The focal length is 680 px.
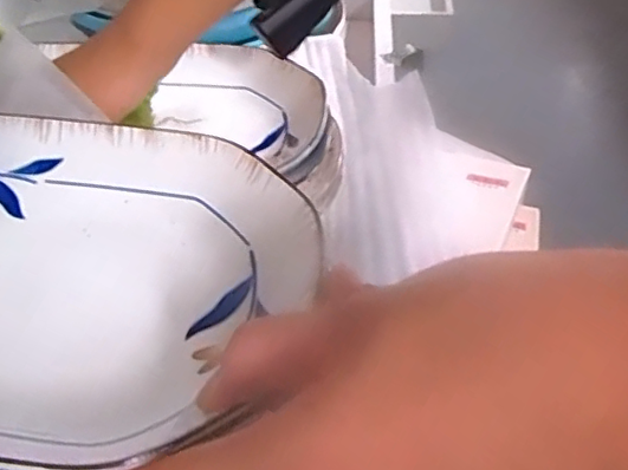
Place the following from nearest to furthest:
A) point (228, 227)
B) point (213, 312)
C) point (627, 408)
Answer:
1. point (627, 408)
2. point (213, 312)
3. point (228, 227)

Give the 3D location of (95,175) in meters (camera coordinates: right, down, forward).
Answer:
(-0.105, -0.028, 0.316)

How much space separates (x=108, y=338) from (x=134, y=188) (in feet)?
0.260

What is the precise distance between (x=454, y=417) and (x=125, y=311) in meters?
0.158

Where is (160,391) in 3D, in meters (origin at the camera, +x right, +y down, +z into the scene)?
(-0.054, 0.054, 0.238)

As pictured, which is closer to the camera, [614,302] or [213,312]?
[614,302]

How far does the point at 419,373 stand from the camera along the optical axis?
16.3 cm

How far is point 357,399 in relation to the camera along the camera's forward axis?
16.5 cm

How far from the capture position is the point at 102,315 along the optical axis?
0.274 meters

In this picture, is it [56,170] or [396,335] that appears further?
[56,170]

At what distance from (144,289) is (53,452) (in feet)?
0.272

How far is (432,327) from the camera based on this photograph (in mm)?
169

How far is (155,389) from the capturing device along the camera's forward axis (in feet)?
0.783

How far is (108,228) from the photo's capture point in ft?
0.992

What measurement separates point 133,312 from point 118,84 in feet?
0.494

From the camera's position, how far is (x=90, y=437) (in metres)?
0.217

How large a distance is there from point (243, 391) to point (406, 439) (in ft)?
0.197

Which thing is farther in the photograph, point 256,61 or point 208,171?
point 256,61

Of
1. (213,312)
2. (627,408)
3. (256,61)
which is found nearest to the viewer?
(627,408)

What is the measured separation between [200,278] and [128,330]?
0.036 metres

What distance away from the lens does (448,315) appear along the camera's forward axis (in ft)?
0.557

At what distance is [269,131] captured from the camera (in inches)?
17.63

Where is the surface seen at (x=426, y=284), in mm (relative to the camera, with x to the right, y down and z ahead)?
(28, 12, 186)
